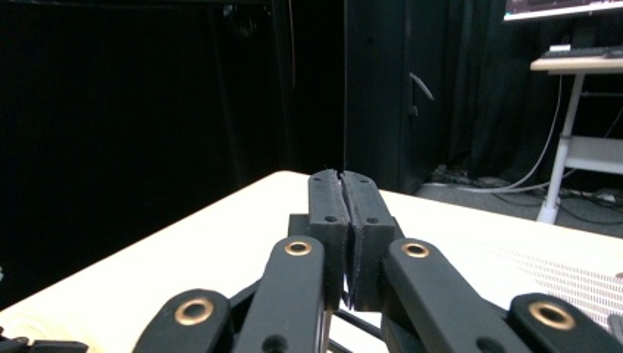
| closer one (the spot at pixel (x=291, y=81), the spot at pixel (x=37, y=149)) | The spot at pixel (x=37, y=149) |
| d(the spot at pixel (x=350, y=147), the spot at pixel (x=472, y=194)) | 0.79 metres |
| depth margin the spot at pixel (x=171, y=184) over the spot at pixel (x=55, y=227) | 0.28 metres |
